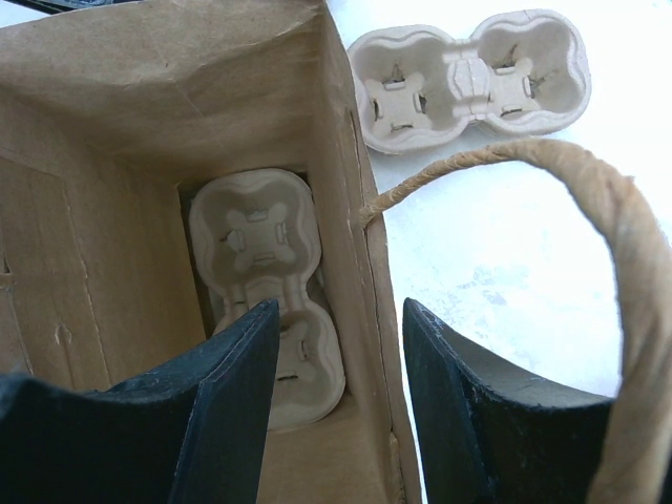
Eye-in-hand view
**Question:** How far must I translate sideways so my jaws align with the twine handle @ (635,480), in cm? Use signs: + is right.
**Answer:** +2.7

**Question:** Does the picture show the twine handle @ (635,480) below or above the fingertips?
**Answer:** below

